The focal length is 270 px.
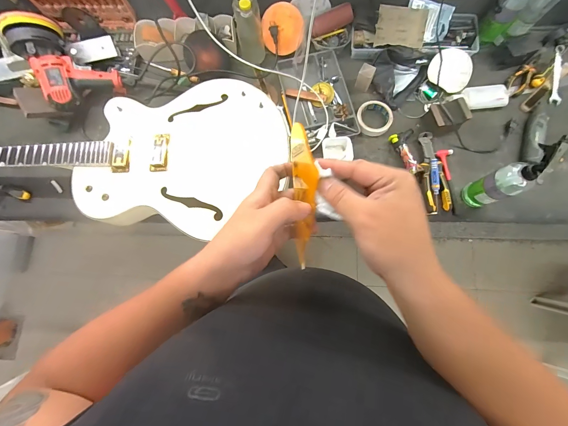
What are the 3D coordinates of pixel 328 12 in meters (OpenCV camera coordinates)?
(0.124, -0.559, 0.745)

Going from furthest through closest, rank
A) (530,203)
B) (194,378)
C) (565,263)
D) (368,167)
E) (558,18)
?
(565,263), (558,18), (530,203), (368,167), (194,378)

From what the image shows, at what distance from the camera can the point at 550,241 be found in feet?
4.419

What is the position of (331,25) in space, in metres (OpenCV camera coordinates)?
(0.136, -0.536, 0.761)

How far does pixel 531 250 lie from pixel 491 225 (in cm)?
25.4

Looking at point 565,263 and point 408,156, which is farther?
point 565,263

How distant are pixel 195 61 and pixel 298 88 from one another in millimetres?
293

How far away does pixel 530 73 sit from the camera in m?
0.737

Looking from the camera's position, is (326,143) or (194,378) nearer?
(194,378)

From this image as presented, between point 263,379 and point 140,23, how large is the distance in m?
0.934

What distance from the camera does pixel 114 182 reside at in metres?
0.633

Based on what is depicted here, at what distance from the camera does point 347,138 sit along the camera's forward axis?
70.4 centimetres

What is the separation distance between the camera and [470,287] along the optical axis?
1354mm

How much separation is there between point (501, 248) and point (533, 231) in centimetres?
18.4

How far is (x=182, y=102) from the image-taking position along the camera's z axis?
678 millimetres

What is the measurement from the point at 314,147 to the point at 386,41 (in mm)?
381

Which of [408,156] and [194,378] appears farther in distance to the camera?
[408,156]

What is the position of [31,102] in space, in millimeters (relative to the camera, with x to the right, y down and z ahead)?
(-637, -281, 707)

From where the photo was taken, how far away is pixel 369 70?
2.358 ft

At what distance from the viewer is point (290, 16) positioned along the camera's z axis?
0.749 m

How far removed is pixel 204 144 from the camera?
0.649m

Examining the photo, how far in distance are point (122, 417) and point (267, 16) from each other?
2.924 ft

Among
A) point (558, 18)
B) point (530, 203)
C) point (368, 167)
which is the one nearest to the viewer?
point (368, 167)
